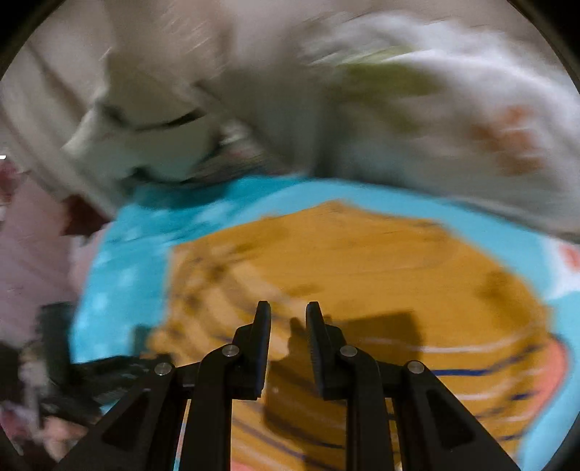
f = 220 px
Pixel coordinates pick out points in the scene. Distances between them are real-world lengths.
direct distance the spot at (441, 175)–the spot at (339, 436)	25cm.
the spot at (339, 436) camera depth	13cm.
the spot at (441, 175) depth (from camera)	17cm.
the spot at (257, 95) observed depth	22cm.
the spot at (133, 221) → the spot at (400, 340) length	55cm.
camera-to-spot at (133, 221) distance	44cm.
extra camera distance the spot at (460, 201) compared to the spot at (400, 340)	3cm.
